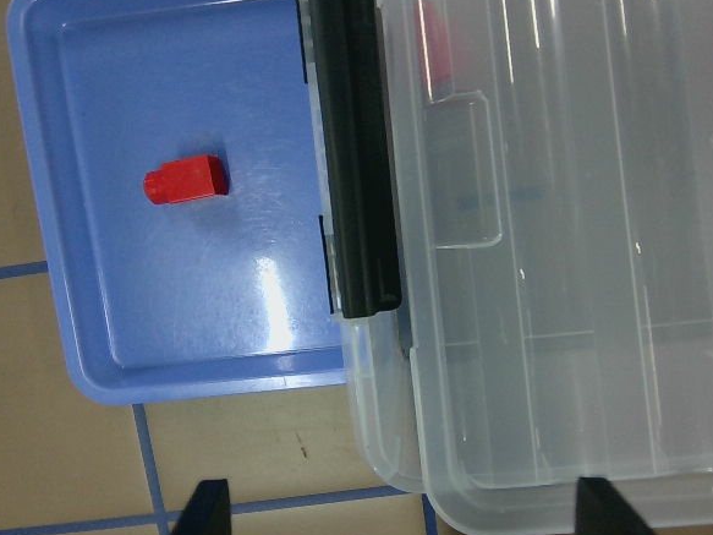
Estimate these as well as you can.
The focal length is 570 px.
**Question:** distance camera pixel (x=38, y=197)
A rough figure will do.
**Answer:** 45 cm

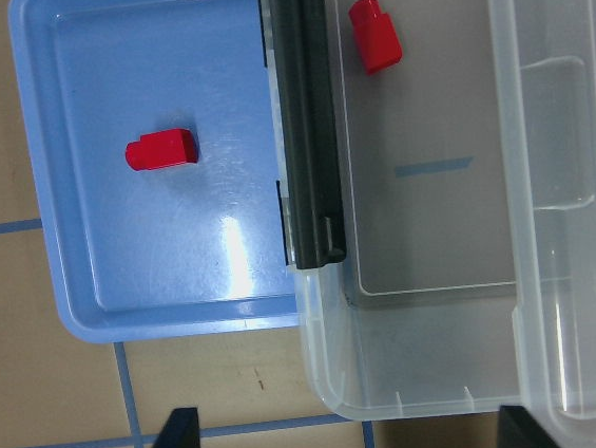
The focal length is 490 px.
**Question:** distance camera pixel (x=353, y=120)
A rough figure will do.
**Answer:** 45 cm

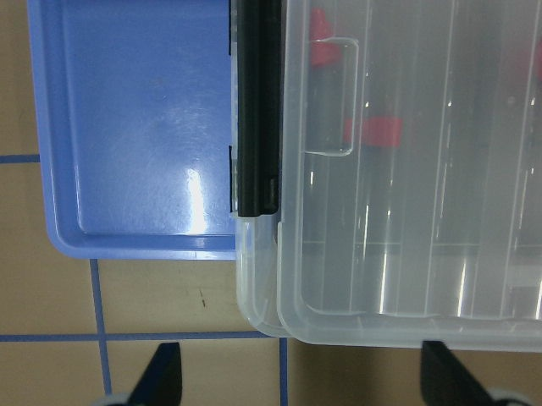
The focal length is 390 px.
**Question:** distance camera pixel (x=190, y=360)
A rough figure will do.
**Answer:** 52 cm

